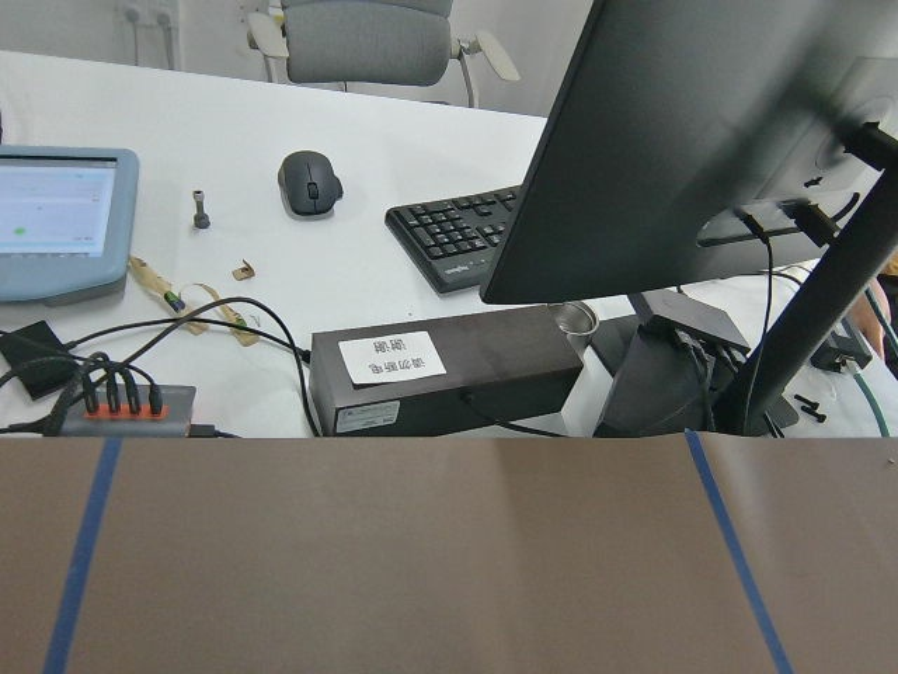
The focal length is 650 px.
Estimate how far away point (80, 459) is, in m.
0.386
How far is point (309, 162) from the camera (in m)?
0.763
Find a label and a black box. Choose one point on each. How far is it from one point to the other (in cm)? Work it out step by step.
Label: pixel (375, 414), depth ≈ 51.7 cm
Black box: pixel (510, 358), depth ≈ 56.6 cm
Difference in the image plane ≈ 12.0 cm
Depth difference = 56.6 - 51.7 = 4.9 cm
Straight-line distance = √(difference in the image plane² + depth difference²) = √(12.0² + 4.9²) = 13.0 cm
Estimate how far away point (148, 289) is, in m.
0.622
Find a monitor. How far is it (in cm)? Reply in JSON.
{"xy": [703, 115], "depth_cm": 41.8}
